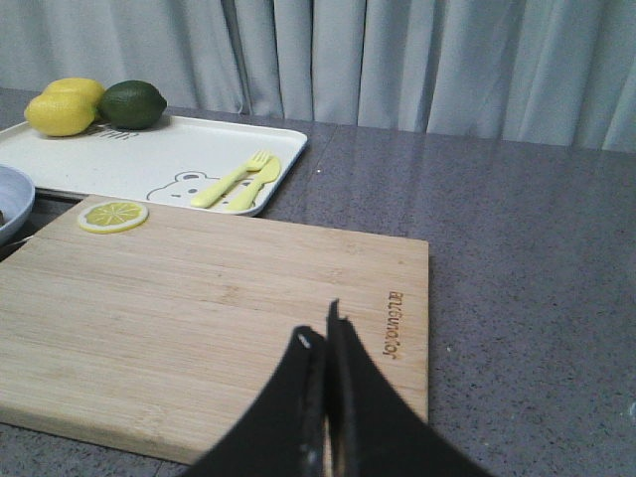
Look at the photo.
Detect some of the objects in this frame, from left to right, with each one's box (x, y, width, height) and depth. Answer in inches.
1. wooden cutting board: [0, 196, 428, 267]; 12.3 in
2. white tray: [0, 115, 307, 101]; 23.7 in
3. yellow lemon: [24, 92, 71, 44]; 24.8 in
4. yellow lemon: [43, 78, 62, 28]; 26.8 in
5. lemon slice: [78, 201, 71, 33]; 17.3 in
6. yellow plastic fork: [190, 150, 81, 59]; 19.8 in
7. yellow plastic spoon: [226, 156, 55, 55]; 22.8 in

